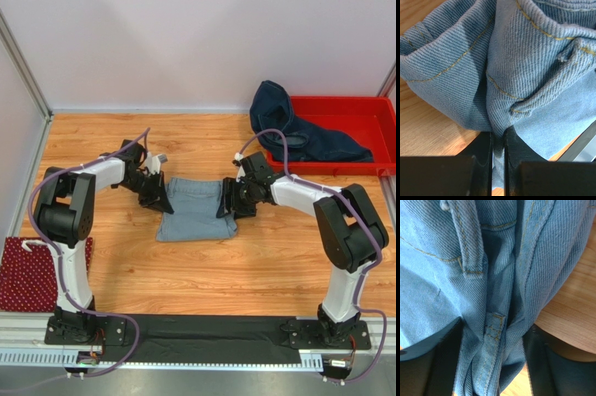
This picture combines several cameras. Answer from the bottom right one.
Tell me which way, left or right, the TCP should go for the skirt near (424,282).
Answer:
Left, no doubt.
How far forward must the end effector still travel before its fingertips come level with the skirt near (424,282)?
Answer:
Estimated 1.2in.
